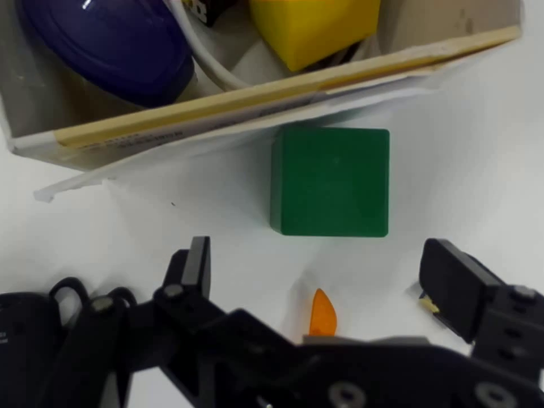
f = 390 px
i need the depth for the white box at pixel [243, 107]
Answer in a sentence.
The z-distance from the camera to the white box at pixel [243, 107] is 132 mm.
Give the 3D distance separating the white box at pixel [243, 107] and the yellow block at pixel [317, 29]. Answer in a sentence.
The straight-line distance between the white box at pixel [243, 107] and the yellow block at pixel [317, 29] is 78 mm.
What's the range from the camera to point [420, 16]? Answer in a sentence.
The distance from the camera to point [420, 16] is 192 mm.
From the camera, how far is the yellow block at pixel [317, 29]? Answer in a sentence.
The yellow block at pixel [317, 29] lies at roughly 184 mm from the camera.
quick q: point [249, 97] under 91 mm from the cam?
No
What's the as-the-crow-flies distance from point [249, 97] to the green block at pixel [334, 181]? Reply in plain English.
Straight-line distance, point [249, 97] to the green block at pixel [334, 181]: 67 mm.
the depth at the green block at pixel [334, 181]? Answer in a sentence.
Seen from the camera, the green block at pixel [334, 181] lies at a depth of 177 mm.
